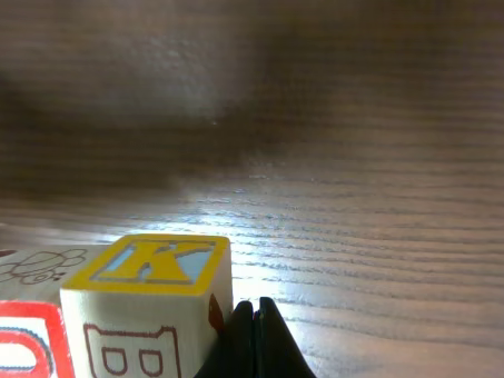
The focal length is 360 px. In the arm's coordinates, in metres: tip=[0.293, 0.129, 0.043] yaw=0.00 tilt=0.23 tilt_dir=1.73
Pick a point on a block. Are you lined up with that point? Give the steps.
Block: at (146, 299)
Going straight down, the gripper lands at: (251, 254)
Error right in the image ≈ -0.019 m
Error up in the image ≈ 0.018 m, after correcting for the viewing angle (in raw pixels, the point is below the landing spot)
Image right, in the arm's axes = (cos(yaw), sin(yaw)) = (cos(0.00), sin(0.00)) = (1.000, 0.000)
Image up, in the arm's axes = (-sin(yaw), cos(yaw)) = (0.000, 1.000)
Move = error right × image right + error up × image up = -0.019 × (1.000, 0.000) + 0.018 × (0.000, 1.000) = (-0.019, 0.018) m
Goal = tip + move = (0.293, 0.129) + (-0.019, 0.018) = (0.274, 0.147) m
Length of the move = √((-0.019)² + 0.018²) = 0.026 m
Lined up (within 0.02 m)? 0.026 ≥ 0.02, so no
